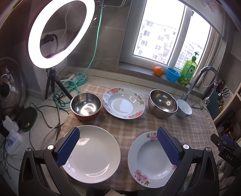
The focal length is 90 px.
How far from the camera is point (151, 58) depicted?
2.064ft

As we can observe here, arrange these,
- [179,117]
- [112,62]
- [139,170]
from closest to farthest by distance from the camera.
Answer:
[139,170] → [179,117] → [112,62]

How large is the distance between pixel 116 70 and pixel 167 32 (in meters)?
0.48

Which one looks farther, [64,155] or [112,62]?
[112,62]

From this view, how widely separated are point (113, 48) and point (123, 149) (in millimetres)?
504

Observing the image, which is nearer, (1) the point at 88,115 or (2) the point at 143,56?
(1) the point at 88,115

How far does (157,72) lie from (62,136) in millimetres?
624

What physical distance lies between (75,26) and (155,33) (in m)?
0.53

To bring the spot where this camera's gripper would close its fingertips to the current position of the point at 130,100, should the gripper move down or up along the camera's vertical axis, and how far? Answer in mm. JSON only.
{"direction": "up", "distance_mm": 33}

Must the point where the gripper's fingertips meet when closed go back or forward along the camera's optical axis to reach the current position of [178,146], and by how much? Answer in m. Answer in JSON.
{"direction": "back", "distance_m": 0.067}

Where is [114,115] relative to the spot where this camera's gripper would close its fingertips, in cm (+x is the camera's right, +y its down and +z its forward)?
(-1.6, 1.8, 18.9)

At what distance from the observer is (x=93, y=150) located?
25.1 cm

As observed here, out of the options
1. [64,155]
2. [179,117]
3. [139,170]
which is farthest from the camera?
[179,117]

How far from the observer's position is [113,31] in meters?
0.40

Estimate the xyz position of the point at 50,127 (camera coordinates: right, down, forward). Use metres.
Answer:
(-0.275, 0.111, 0.290)

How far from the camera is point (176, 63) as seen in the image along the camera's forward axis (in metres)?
0.62

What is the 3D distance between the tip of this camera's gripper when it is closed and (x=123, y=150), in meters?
0.19

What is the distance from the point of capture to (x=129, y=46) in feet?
1.85

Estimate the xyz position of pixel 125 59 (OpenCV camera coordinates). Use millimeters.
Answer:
(49, -300, 626)

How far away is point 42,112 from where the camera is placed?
12.79 inches

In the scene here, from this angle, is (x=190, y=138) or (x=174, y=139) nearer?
(x=174, y=139)

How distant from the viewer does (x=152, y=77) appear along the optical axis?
0.58 m

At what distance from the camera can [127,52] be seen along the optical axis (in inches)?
23.44

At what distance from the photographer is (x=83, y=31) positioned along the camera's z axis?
0.878ft

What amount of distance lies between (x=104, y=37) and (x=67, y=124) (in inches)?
18.73

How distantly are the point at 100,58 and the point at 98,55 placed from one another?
0.081 feet

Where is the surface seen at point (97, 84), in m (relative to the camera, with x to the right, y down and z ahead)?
(-0.130, -0.096, 0.541)
